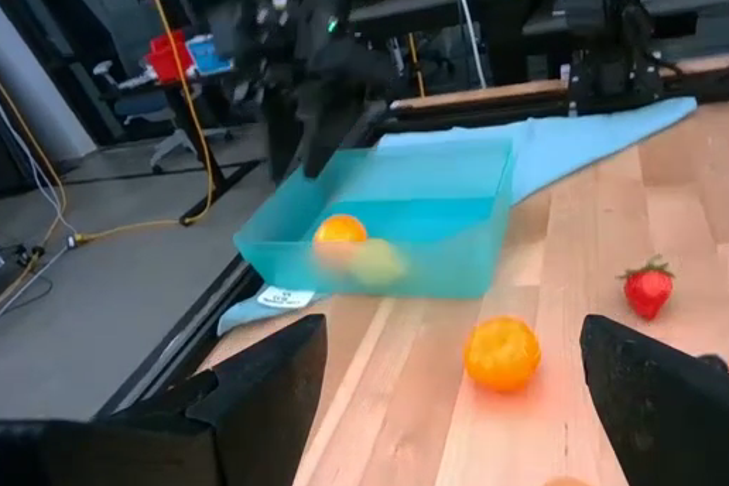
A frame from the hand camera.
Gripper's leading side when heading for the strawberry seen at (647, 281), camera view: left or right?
right
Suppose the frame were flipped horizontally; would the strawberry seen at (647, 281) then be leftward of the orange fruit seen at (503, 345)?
yes
